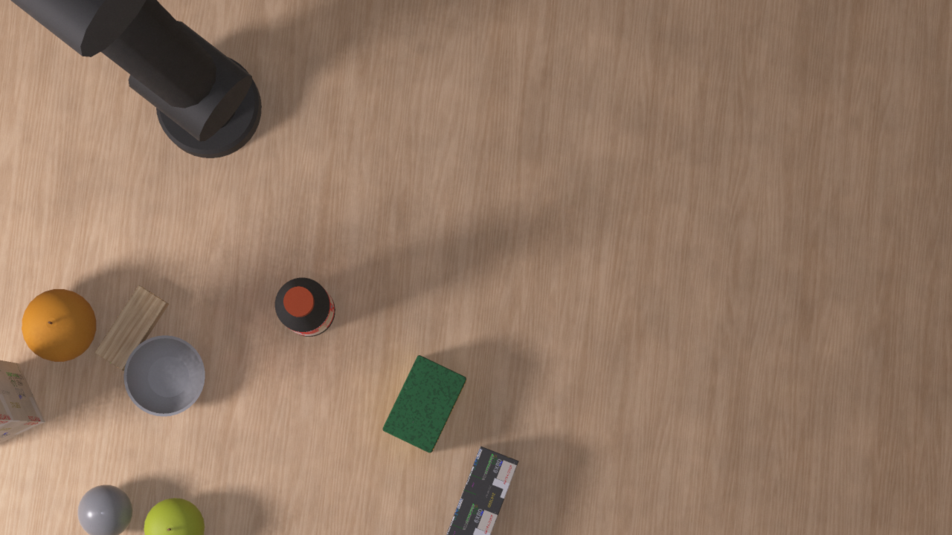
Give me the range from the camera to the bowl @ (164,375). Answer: 1.9 m
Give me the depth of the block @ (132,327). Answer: 1.9 m
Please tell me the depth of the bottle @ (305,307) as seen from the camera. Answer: 1.8 m
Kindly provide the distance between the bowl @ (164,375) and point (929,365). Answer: 0.8 m
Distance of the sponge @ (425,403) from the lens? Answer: 1.9 m
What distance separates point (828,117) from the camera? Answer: 1.9 m
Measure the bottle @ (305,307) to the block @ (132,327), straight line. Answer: 0.2 m
